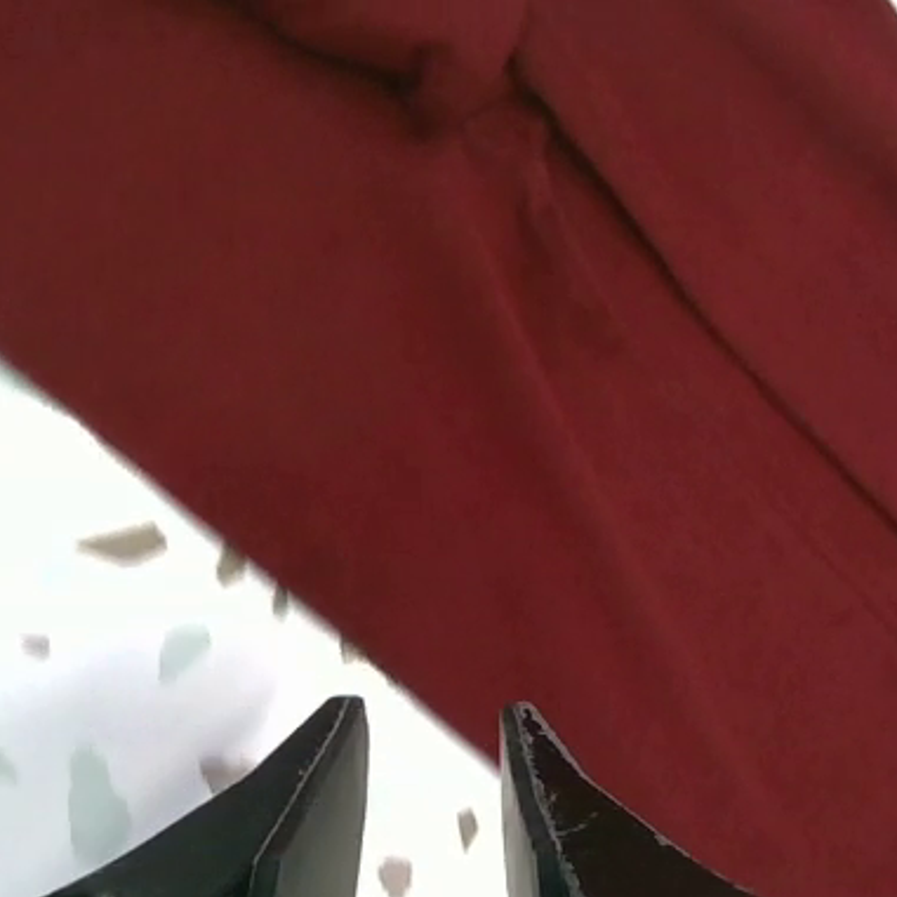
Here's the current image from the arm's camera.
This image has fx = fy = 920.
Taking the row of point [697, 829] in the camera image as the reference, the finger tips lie above it.
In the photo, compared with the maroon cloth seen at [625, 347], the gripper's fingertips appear lower.
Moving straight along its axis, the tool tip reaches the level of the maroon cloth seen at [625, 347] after 11.3 cm.
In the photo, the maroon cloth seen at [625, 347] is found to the right of the gripper.
